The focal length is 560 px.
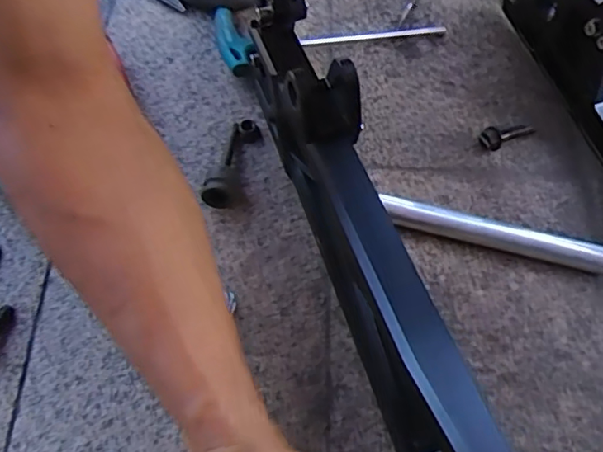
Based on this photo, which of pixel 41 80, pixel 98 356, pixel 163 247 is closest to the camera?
pixel 41 80

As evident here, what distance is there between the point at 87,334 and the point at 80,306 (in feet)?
0.070

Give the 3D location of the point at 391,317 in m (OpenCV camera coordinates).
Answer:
(0.046, 0.046, 0.288)

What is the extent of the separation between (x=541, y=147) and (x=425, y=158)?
9.2 centimetres

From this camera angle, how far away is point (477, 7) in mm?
521

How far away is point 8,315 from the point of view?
1.238 feet

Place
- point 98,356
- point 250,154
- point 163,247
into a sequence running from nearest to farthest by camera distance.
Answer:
point 163,247 < point 98,356 < point 250,154

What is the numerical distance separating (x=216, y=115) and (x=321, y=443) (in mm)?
266

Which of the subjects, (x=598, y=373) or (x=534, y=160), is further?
(x=534, y=160)

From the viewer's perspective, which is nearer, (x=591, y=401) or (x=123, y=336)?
(x=123, y=336)

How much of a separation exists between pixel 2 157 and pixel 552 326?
35.8cm

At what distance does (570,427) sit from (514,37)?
0.327m

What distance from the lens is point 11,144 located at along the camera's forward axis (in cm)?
26.3

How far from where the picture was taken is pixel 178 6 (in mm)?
503

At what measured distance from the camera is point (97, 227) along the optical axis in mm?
274

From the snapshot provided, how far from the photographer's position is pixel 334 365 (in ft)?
1.227

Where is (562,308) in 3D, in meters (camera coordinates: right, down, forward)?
(0.181, 0.058, 0.400)

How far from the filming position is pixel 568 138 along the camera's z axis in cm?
45.5

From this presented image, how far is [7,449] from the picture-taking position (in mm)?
342

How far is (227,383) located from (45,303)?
16.7 centimetres

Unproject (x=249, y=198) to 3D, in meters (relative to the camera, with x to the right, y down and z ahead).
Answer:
(-0.041, -0.021, 0.428)

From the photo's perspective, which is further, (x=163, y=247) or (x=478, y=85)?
(x=478, y=85)

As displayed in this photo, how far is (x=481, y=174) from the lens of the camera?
0.443m
